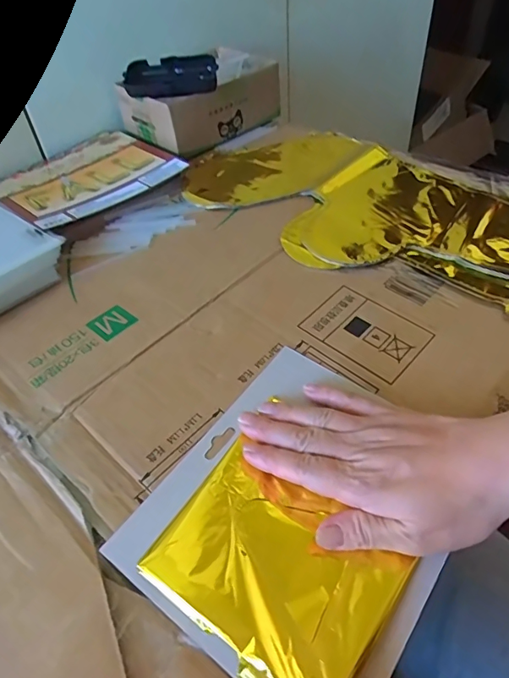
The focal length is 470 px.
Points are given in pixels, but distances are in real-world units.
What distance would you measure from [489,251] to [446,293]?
0.070 meters

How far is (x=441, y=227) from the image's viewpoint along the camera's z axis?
0.467 metres

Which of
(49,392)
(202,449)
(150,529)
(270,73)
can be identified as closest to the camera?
(150,529)

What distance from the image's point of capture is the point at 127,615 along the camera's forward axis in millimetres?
260

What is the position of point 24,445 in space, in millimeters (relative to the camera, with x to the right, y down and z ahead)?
(-161, 75, 333)

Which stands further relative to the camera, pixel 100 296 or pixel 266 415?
pixel 100 296

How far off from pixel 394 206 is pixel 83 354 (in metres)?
0.341

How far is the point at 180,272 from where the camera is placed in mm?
448

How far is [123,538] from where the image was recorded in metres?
0.287

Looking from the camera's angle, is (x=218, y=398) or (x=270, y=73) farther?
(x=270, y=73)

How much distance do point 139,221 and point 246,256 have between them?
138mm

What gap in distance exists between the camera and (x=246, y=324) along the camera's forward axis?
400 mm

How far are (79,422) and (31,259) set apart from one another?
0.180m

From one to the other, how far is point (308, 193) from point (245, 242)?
10.2 centimetres

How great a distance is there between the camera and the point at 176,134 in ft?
1.945

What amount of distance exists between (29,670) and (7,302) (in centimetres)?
29.8

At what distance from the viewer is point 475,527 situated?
9.89 inches

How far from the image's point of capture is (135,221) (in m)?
0.516

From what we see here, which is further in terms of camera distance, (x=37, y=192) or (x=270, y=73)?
(x=270, y=73)

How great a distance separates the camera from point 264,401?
336 millimetres

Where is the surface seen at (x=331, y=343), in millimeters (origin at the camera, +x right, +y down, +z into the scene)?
(61, 4, 380)

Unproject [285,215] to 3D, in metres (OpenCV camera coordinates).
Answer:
(0.033, -0.132, 0.504)

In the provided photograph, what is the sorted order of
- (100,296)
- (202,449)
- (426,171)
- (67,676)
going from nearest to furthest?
(67,676) < (202,449) < (100,296) < (426,171)
